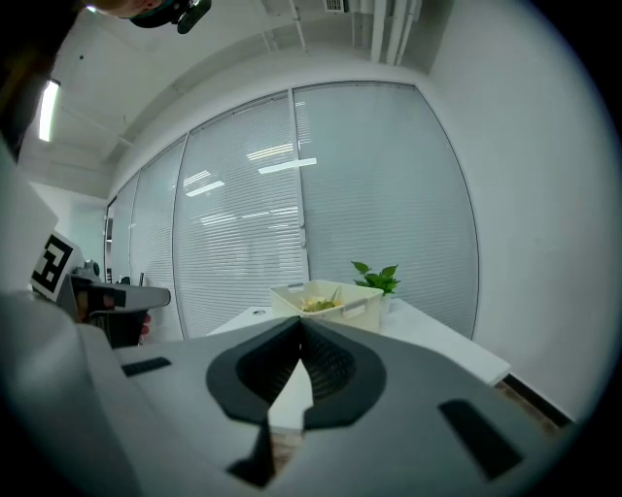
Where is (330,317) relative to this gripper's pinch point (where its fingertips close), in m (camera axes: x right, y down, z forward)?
(0.058, 0.095, 0.184)

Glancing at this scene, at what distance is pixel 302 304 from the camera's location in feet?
2.036

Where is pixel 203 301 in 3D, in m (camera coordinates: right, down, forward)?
(-0.745, 0.386, 0.898)

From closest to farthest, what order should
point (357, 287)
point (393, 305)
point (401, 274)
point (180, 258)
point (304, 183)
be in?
point (357, 287) < point (393, 305) < point (401, 274) < point (304, 183) < point (180, 258)

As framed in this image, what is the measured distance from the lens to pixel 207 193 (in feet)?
3.029

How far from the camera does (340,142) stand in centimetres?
77.9

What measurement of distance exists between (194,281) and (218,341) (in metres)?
1.172

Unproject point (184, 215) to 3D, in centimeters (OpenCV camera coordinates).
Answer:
(-98.1, -26.4, 96.0)

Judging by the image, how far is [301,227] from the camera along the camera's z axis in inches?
30.59

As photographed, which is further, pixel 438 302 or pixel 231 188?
pixel 231 188

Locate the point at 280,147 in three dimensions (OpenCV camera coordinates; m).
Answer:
(-0.173, -0.662, 0.843)

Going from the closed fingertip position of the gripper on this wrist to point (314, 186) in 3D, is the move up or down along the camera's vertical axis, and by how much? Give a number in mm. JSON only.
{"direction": "up", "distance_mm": 399}

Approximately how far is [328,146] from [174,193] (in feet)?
4.310

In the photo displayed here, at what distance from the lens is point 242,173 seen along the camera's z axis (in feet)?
2.883

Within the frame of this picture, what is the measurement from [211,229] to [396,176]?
47.86 inches

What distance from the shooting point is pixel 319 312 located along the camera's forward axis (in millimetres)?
285

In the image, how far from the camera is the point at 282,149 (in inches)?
33.06

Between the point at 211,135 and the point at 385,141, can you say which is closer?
the point at 385,141

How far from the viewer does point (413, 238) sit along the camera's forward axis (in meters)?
0.693

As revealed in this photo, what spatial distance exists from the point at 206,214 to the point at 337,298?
101.3 cm

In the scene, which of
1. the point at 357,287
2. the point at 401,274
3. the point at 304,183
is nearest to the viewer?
the point at 357,287

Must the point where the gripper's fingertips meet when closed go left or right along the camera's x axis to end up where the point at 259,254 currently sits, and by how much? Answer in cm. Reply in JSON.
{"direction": "left", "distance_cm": 27.3}

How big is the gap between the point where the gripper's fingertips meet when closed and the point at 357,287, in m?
0.414

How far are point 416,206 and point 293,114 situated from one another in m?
1.031

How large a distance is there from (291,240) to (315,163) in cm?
47.8

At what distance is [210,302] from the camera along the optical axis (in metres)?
0.886

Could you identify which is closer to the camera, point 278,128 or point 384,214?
point 384,214
